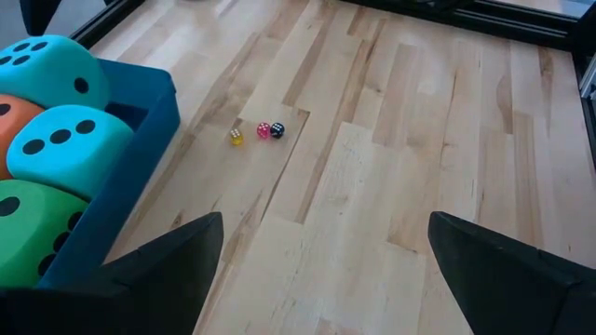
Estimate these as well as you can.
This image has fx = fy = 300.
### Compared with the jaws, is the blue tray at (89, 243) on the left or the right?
left

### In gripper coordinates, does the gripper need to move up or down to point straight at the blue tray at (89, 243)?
down

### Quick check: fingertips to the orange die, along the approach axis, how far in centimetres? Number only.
19.2

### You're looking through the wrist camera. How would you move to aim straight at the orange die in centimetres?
28.1 to the left, then 1.1 up

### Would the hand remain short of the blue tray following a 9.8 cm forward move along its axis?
yep

